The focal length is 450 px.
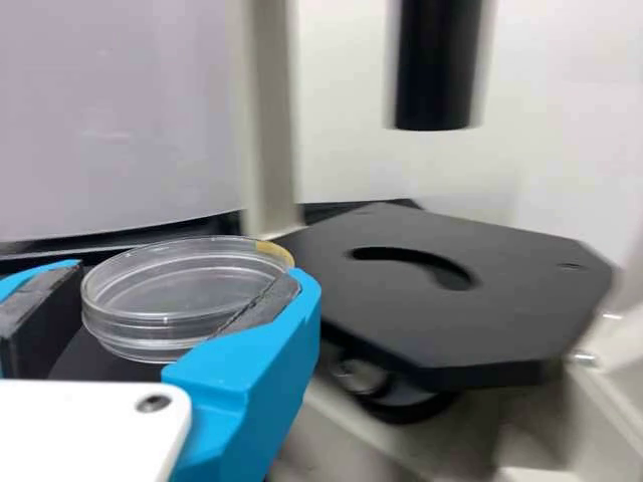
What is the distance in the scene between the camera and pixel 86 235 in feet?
1.440

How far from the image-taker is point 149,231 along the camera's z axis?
0.453 meters

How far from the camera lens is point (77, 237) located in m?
0.435

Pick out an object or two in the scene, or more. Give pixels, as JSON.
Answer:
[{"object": "dish", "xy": [165, 291]}, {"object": "stage", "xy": [452, 302]}]
